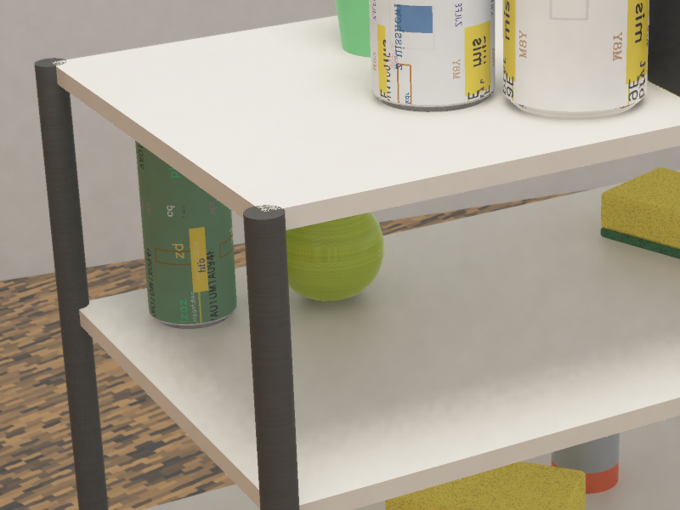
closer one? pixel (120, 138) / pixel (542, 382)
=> pixel (542, 382)
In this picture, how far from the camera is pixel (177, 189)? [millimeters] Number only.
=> 1057
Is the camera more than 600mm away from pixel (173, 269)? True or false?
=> true
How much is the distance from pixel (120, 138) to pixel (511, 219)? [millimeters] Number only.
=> 3574
